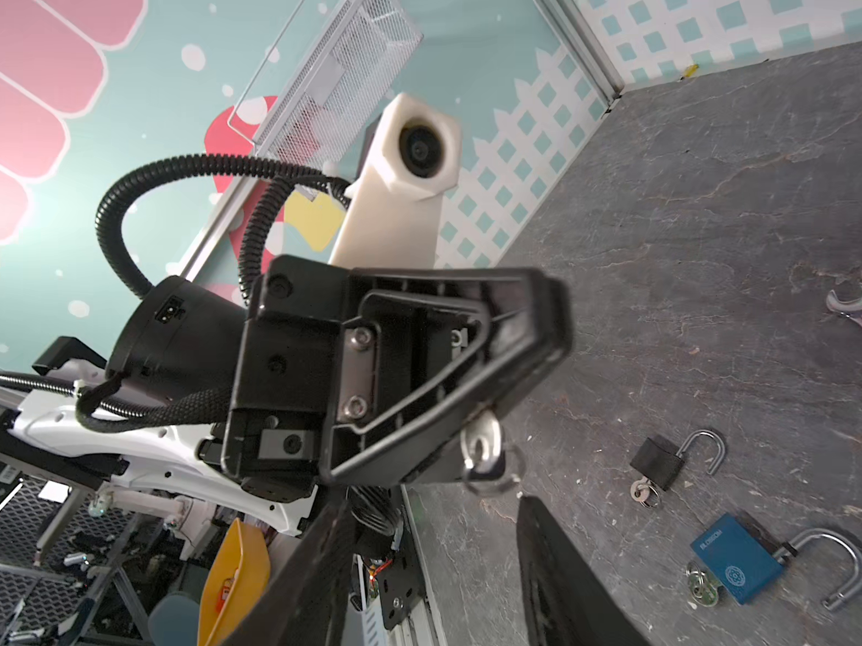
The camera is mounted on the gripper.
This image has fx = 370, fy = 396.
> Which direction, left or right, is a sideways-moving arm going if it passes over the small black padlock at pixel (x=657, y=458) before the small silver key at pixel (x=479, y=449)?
left
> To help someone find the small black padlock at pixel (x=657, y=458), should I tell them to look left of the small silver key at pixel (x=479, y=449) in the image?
no
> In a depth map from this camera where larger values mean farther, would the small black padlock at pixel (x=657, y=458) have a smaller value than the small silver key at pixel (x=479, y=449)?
no
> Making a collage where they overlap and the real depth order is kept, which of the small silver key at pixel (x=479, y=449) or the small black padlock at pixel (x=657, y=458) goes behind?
the small black padlock
